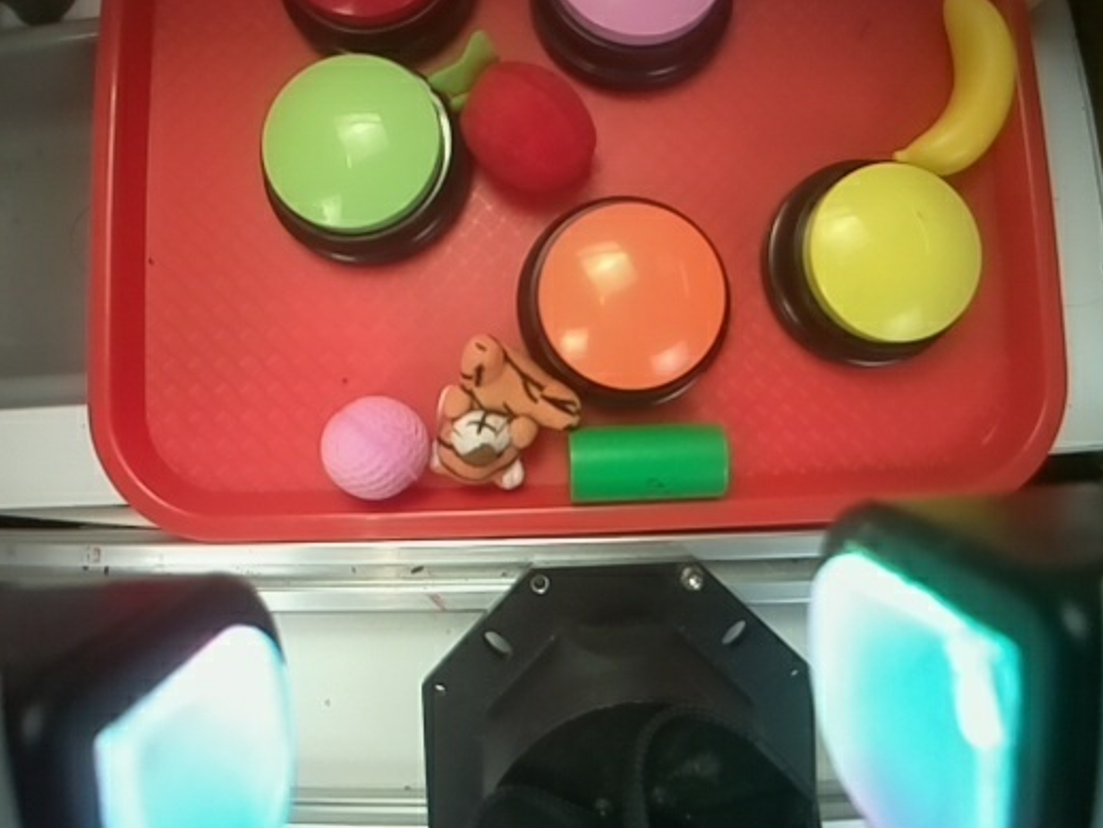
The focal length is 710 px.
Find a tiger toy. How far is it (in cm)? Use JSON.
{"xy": [497, 416], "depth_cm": 27.2}
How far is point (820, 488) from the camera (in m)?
0.295
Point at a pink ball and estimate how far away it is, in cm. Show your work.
Location: (377, 448)
Edges: (326, 472), (423, 424)
Size in pixels = √((423 − 326)² + (472 − 424)²) = 108 px
Physical size ≈ 4.1 cm
Depth = focal length × physical size ÷ size in pixels = 710 × 4.1 ÷ 108 = 27.0 cm
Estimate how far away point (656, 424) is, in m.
0.298
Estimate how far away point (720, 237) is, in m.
0.305
